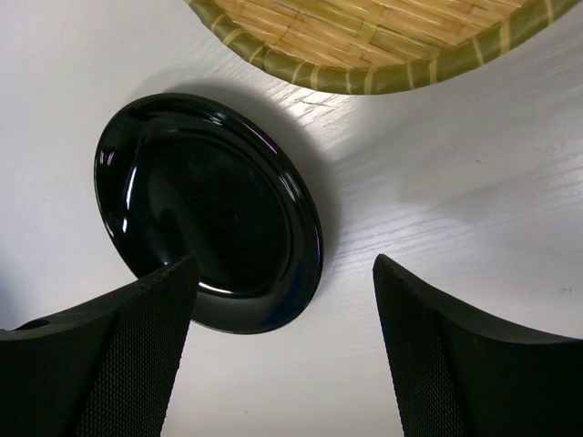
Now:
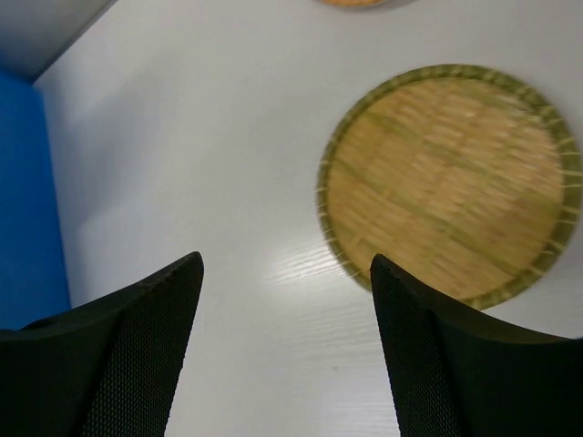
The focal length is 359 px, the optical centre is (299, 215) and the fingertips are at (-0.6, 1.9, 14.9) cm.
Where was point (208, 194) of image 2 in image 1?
out of view
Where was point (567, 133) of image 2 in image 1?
out of view
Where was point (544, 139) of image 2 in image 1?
out of view
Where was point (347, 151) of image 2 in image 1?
out of view
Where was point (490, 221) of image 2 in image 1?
out of view
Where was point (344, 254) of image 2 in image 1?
[227, 19]
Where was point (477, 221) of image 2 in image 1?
out of view
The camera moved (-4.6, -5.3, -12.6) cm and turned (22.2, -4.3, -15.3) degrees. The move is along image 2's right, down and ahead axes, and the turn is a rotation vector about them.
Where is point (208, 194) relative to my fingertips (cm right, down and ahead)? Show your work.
Match in image 1: out of view, so can't triangulate
Depth by eye ≈ 38.8 cm
Right of the camera = (x − centre x) × depth ÷ focal length = (208 − 299) × 38.8 ÷ 359 = -9.8 cm
Down from the camera = (y − centre y) × depth ÷ focal length = (194 − 215) × 38.8 ÷ 359 = -2.3 cm
Offset = (right, down, depth) − fingertips = (-9.8, -2.3, 38.8) − (-0.6, 1.9, 14.9) = (-9.2, -4.2, 23.9) cm
Between the fingers? no
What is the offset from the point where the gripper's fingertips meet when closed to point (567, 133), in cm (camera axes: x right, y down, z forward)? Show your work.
Match in image 1: out of view, so can't triangulate
Depth by eye ≈ 21.6 cm
Right of the camera ≈ 16.4 cm
Down from the camera ≈ -5.0 cm
Offset = (right, down, depth) − fingertips = (16.4, -5.0, 21.6) − (-0.6, 1.9, 14.9) = (17.0, -6.9, 6.7) cm
Between the fingers? no
